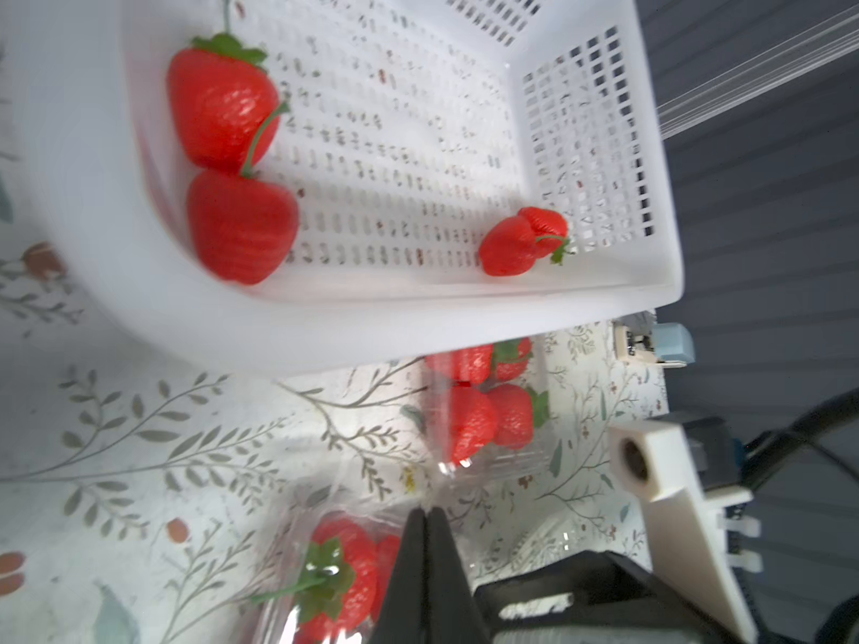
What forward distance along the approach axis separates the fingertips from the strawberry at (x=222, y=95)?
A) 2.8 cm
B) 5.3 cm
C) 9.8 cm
C
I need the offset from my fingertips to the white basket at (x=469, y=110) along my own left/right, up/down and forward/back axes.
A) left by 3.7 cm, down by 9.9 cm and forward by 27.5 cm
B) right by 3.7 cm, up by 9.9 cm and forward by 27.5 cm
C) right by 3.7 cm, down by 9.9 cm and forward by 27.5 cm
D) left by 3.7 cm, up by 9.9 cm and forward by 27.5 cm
B
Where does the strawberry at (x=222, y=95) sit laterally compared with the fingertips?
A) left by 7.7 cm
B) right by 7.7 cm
A
